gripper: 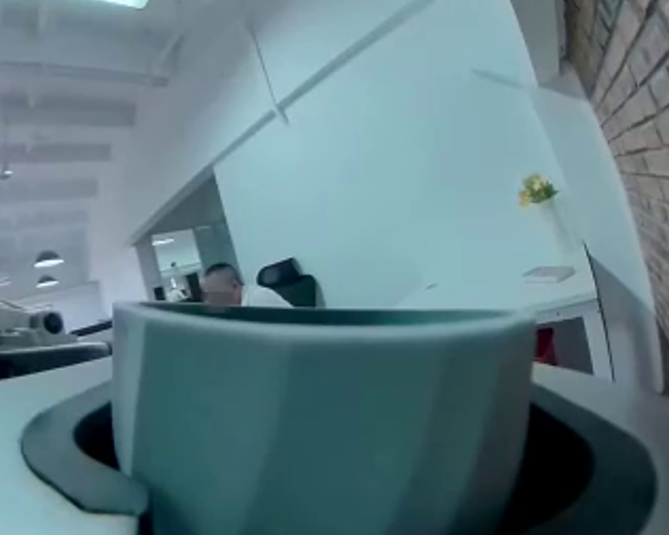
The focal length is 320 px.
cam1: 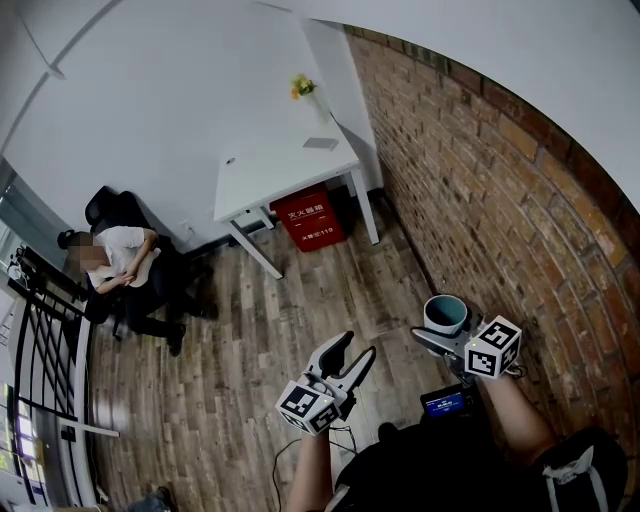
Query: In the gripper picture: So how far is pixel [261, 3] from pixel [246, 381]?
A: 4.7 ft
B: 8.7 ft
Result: B
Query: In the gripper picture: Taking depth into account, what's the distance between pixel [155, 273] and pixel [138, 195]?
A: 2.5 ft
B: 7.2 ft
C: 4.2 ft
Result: C
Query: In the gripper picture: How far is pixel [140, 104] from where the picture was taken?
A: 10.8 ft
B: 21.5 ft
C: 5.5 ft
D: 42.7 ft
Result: A
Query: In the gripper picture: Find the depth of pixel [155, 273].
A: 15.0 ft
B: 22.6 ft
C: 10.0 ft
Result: A
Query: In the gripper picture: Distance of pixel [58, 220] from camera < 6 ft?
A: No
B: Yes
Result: A
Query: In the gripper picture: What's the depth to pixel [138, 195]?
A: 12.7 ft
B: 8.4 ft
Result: A
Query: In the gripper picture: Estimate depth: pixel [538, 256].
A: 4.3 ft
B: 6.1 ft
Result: A
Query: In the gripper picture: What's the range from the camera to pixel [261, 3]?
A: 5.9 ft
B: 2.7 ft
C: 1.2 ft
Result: A
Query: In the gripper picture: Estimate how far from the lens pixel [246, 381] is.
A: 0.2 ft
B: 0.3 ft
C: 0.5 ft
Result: A
